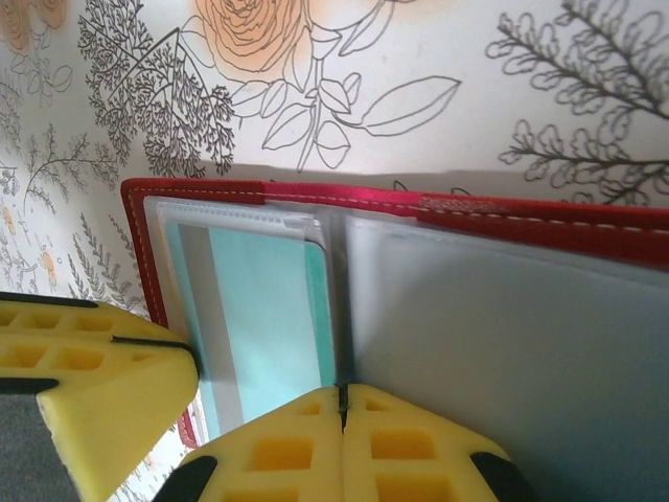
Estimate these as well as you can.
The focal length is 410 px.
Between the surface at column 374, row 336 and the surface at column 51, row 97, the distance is 17.2 cm.
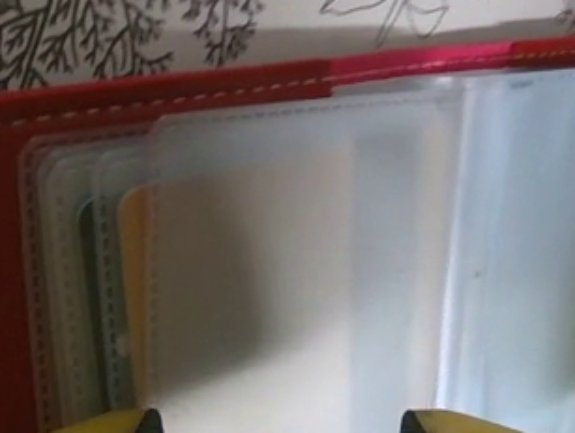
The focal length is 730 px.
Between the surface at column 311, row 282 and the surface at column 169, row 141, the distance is 3.3 cm.
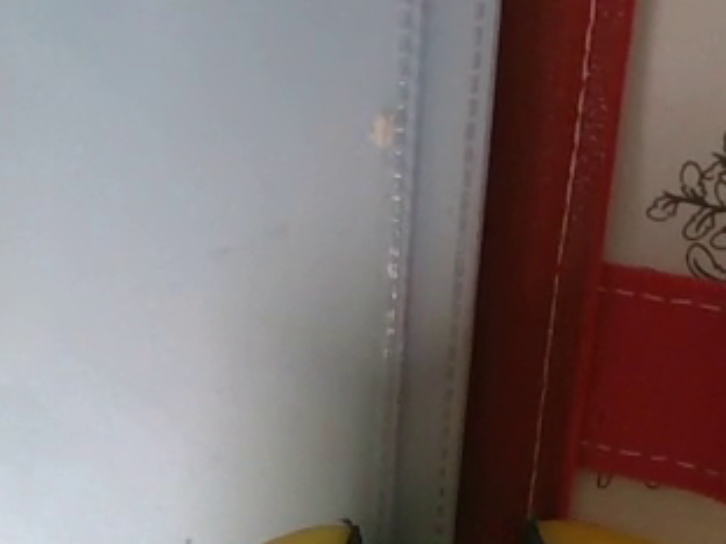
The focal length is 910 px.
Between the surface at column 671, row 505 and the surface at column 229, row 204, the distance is 5.4 cm.
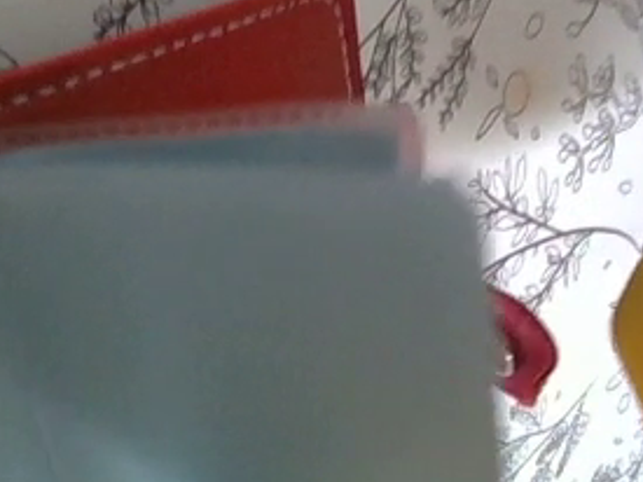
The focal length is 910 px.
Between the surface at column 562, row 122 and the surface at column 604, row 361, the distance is 7.2 cm.
